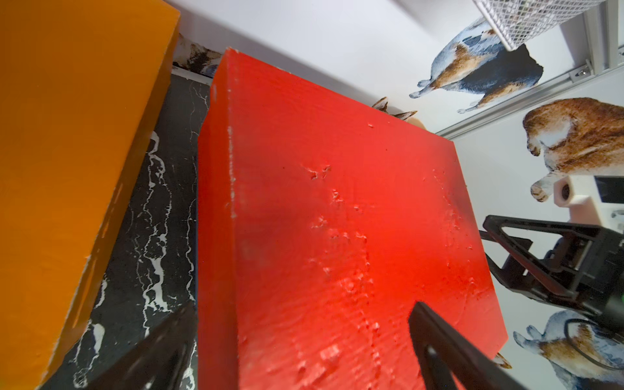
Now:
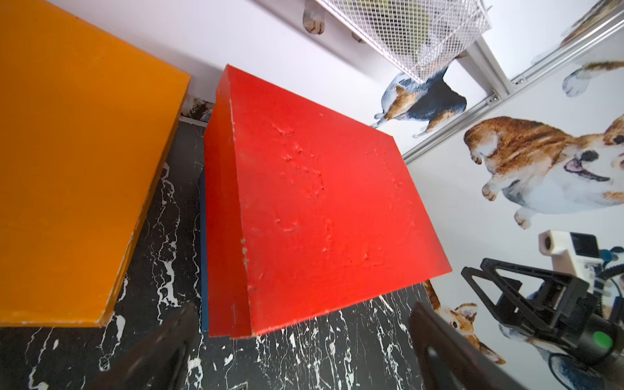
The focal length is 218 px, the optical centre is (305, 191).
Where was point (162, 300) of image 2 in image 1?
[149, 305]
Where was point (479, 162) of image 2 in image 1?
[536, 153]
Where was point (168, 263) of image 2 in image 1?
[156, 261]
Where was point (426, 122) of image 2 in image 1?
[480, 95]
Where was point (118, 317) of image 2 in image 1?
[96, 326]
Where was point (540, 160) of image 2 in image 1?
[622, 162]
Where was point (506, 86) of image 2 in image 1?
[610, 57]
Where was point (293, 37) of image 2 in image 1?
out of view
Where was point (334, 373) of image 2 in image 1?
hidden
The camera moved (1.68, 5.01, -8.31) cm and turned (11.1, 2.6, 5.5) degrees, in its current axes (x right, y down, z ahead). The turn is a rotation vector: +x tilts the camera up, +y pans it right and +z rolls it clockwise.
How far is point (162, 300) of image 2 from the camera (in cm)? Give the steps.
Same point in image 1: (149, 305)
Lens distortion: small, but non-square pixels can throw off triangulation
Estimated depth ≈ 30.7 cm
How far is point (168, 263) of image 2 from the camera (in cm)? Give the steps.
Same point in image 1: (156, 261)
Lens distortion: small
Corrected for the turn = (156, 261) rotated by (-11.1, -2.6, -5.5) degrees = (136, 332)
Parallax in y = 332 - 263 = 69 px
Pixels from centre = 332 - 191 = 141 px
Depth = (focal length × move down - pixels from centre × move ahead) / parallax = (218 × 5.01 - 141 × (-8.31)) / 69 = (1092.18 - (-1171.71)) / 69 = 2263.89 / 69 = 32.8 cm
